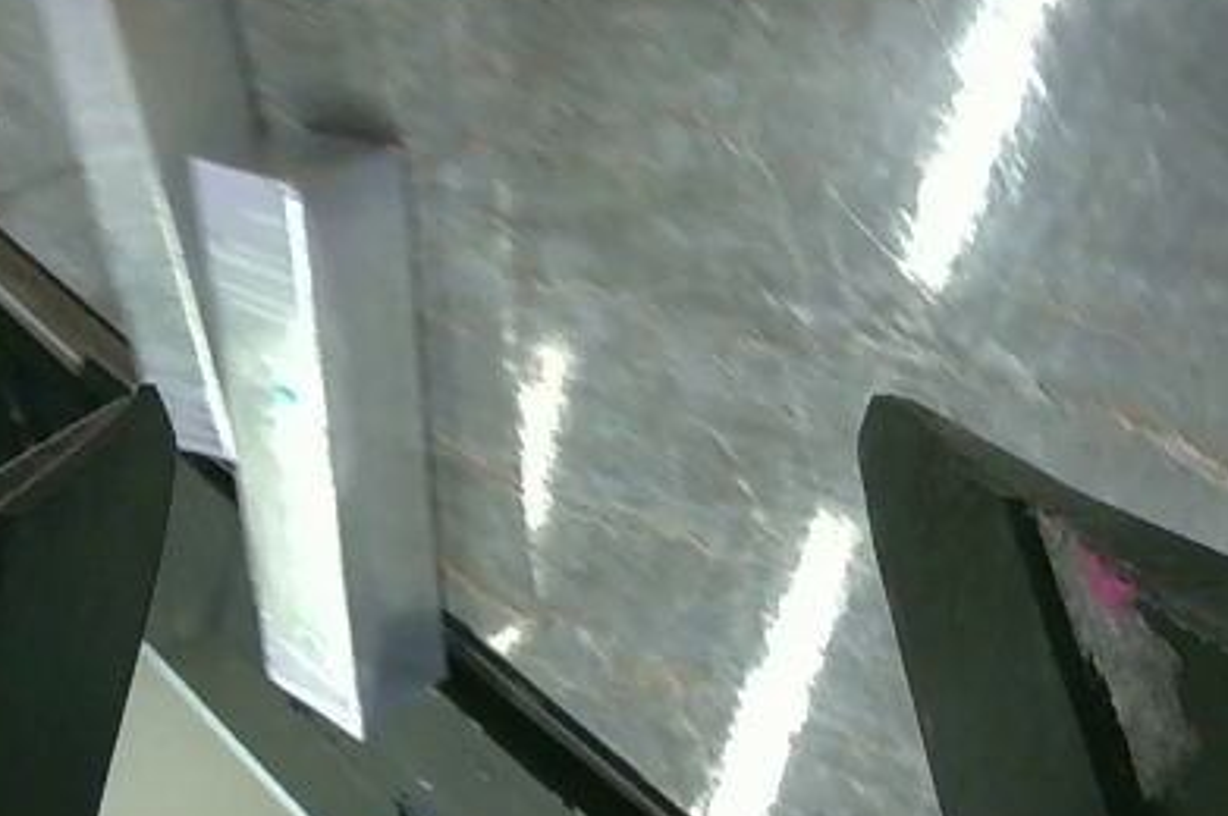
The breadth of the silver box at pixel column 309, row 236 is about 51 mm.
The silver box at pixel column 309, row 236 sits 303 mm from the camera.
